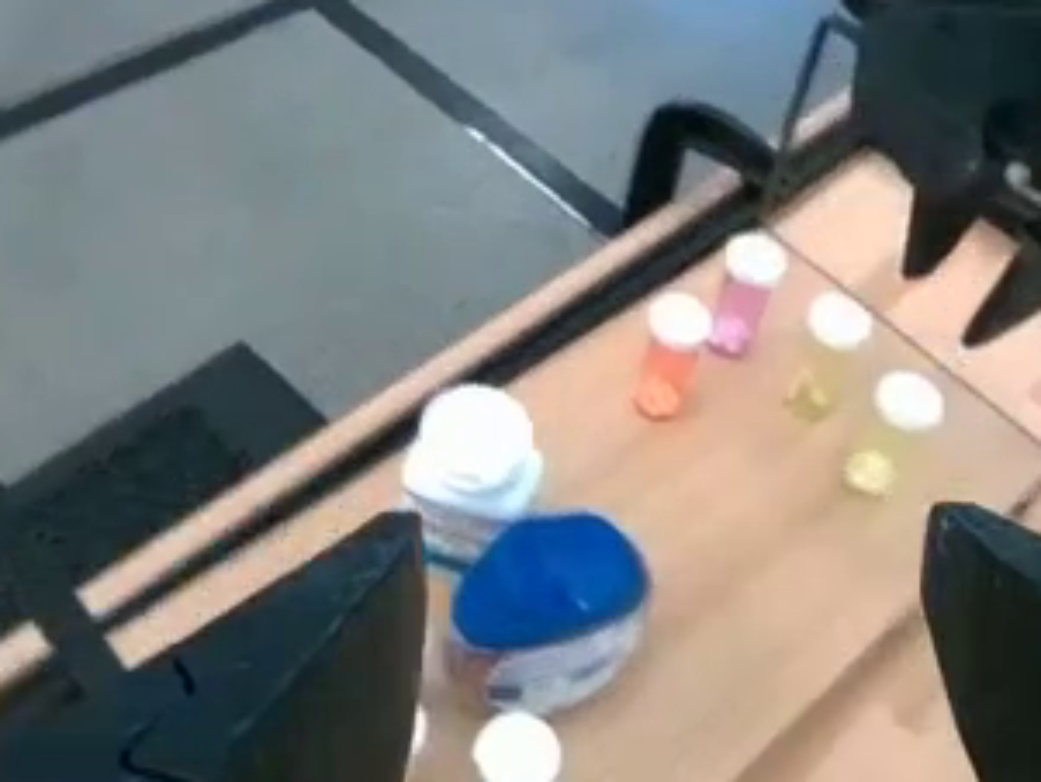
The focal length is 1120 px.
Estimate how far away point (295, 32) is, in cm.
214.1
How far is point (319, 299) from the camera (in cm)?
173.1
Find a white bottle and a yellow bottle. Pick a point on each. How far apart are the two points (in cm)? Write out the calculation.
White bottle: pixel (472, 458), depth ≈ 40.2 cm
Yellow bottle: pixel (842, 323), depth ≈ 50.1 cm
Offset in the image plane ≈ 16.5 cm
Depth offset = 50.1 - 40.2 = 9.9 cm
Distance = √(offset in the image plane² + depth offset²) = √(16.5² + 9.9²) = 19.2 cm
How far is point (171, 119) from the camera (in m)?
1.948
